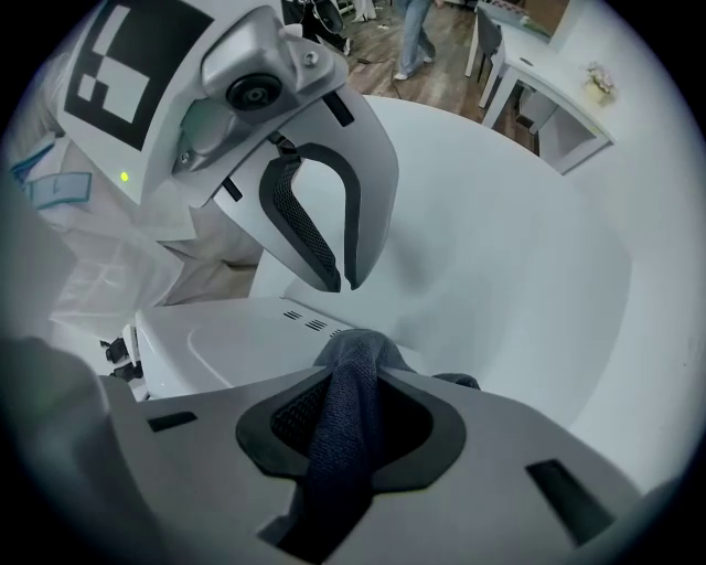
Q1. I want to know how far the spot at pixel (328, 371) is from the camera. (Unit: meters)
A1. Close to 0.097 m.

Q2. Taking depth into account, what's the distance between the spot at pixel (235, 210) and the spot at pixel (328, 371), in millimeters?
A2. Roughly 109 mm.

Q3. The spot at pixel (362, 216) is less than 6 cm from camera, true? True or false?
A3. False.

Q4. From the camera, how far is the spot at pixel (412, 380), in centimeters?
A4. The spot at pixel (412, 380) sits about 8.1 cm away.

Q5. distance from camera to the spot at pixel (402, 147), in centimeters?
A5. I'd say 26.2 cm.

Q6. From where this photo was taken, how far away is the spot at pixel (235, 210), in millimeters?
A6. Approximately 76 mm.

